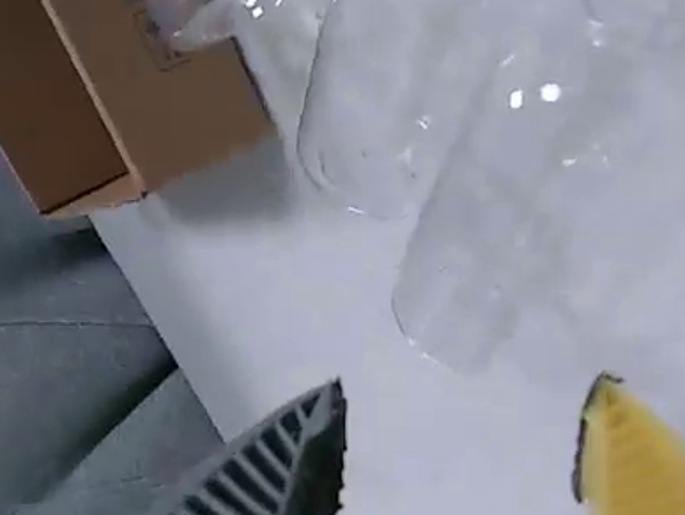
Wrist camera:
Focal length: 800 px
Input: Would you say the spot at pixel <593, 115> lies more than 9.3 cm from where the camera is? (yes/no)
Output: Yes
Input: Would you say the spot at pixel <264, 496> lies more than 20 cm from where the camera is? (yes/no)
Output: No
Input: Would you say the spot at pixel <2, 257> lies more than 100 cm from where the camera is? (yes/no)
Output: No
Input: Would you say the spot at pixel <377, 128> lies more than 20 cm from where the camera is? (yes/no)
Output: Yes
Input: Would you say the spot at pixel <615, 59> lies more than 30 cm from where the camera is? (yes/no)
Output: No
